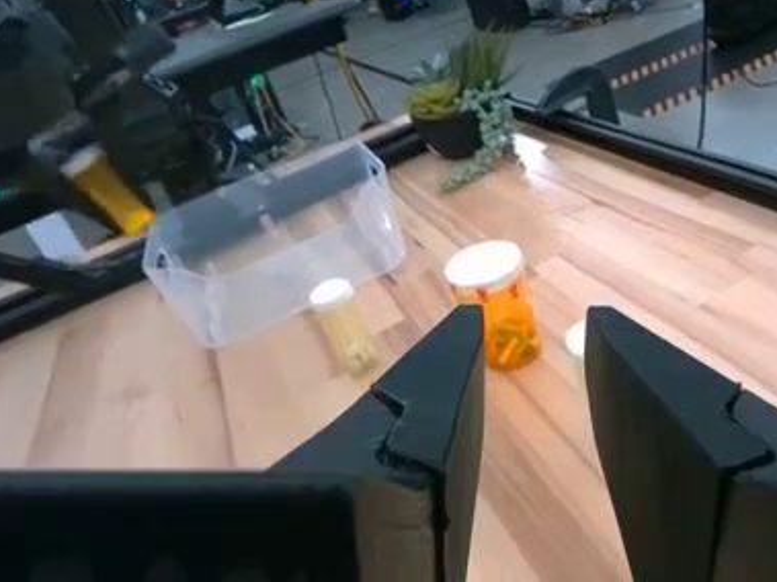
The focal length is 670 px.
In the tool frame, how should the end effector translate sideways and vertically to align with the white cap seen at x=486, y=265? left by 8 millimeters and down by 106 millimeters
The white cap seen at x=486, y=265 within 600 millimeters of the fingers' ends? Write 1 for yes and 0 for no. 1
